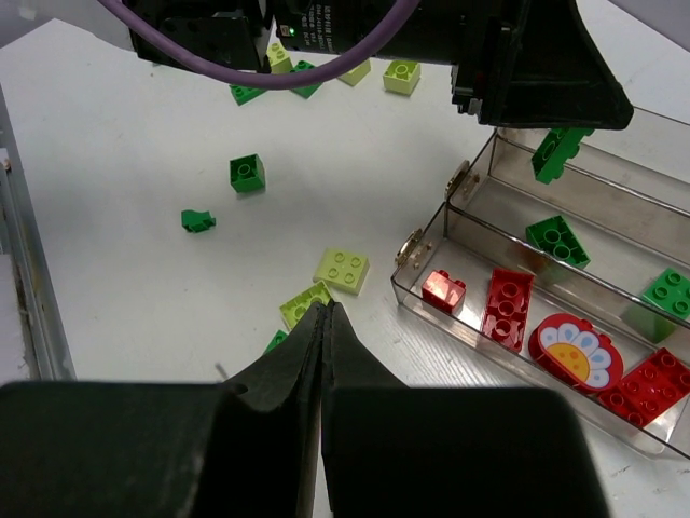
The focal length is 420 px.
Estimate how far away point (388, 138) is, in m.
0.455
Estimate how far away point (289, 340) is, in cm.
10.7
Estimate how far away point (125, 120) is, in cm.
54.9
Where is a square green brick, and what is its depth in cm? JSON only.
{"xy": [343, 270], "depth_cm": 38.3}
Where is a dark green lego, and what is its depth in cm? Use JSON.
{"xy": [559, 146], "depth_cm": 26.9}
